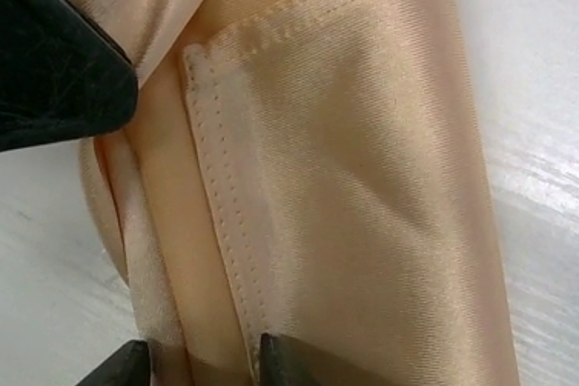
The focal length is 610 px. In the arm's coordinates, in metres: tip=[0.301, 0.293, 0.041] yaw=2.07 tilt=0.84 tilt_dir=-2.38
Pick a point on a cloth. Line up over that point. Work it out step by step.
Cloth: pixel (291, 189)
Going straight down, the gripper lands at: (203, 353)
Gap right in the picture ≈ 0.022 m
Gap up in the picture ≈ 0.038 m
Picture right, in the arm's axes = (cos(yaw), sin(yaw)) = (cos(2.07), sin(2.07)) = (-0.479, 0.878)
Picture up, in the arm's axes = (-sin(yaw), cos(yaw)) = (-0.878, -0.479)
Move = gap right * picture right + gap up * picture up = 0.022 * (-0.479, 0.878) + 0.038 * (-0.878, -0.479) = (-0.044, 0.001) m
Goal = tip + move = (0.301, 0.293) + (-0.044, 0.001) = (0.257, 0.294) m
Distance to move = sqrt((-0.044)^2 + 0.001^2) = 0.044 m
Already lined up (within 0.02 m)? 0.044 >= 0.02, so no
